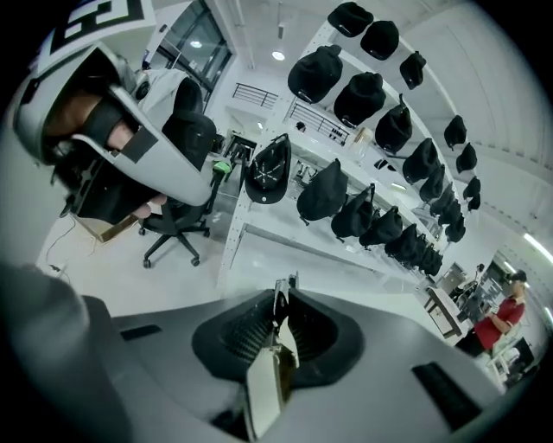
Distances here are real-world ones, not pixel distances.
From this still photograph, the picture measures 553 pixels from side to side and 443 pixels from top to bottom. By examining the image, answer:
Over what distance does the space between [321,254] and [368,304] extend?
825 millimetres

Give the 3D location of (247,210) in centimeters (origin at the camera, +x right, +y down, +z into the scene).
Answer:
(-13.6, -5.7, 53.9)

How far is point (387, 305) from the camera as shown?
4.122 ft

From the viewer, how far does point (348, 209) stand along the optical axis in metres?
0.50

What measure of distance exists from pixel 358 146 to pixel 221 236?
1497mm

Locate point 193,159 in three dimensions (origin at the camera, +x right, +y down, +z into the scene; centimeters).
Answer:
(-35.2, -26.2, 44.0)

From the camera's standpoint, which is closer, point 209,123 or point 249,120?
point 209,123

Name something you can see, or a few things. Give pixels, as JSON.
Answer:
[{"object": "metal clip", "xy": [277, 314]}]

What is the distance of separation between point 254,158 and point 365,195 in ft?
1.48

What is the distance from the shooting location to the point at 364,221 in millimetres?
512

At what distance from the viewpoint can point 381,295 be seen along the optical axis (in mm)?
1376

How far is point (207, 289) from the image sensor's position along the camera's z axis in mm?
966

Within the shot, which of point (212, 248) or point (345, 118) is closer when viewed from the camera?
point (345, 118)

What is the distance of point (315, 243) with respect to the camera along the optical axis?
628mm

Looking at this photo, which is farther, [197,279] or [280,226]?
[197,279]

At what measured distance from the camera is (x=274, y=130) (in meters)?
0.39

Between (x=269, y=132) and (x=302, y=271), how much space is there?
1203 mm

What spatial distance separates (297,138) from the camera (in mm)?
404
